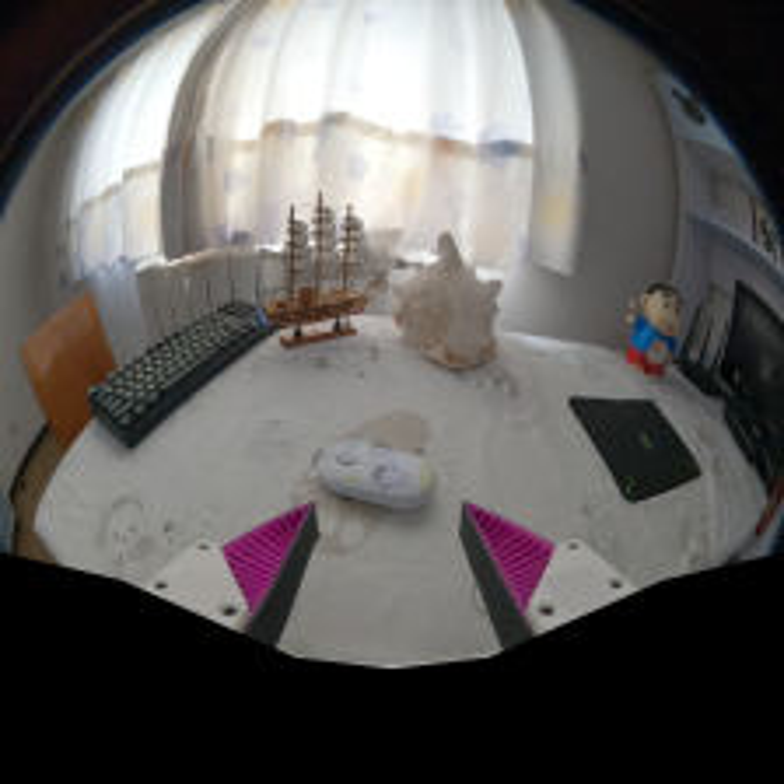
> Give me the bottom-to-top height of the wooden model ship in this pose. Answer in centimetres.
Roughly 19.1cm.
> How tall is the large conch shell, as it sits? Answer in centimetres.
Roughly 15.6cm.
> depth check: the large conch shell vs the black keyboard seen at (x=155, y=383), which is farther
The large conch shell.
